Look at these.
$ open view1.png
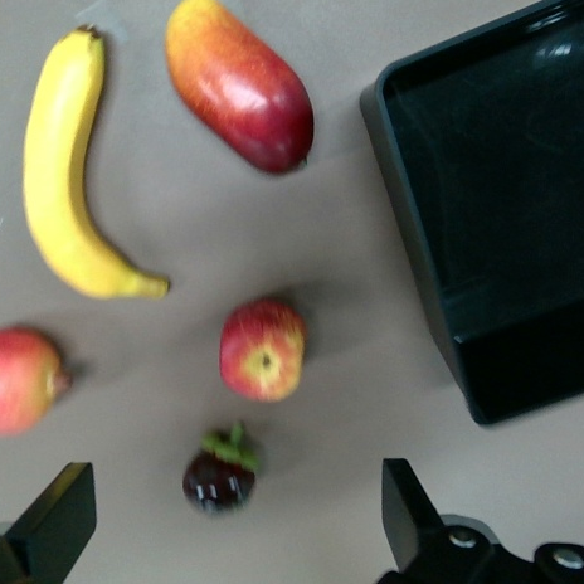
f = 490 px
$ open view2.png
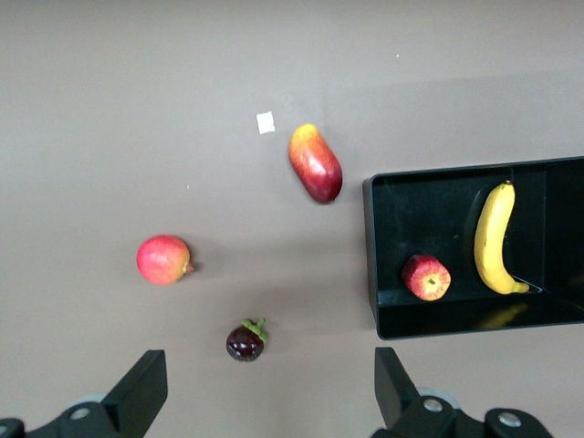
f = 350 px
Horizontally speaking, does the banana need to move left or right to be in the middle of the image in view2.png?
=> left
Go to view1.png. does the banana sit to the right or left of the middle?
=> left
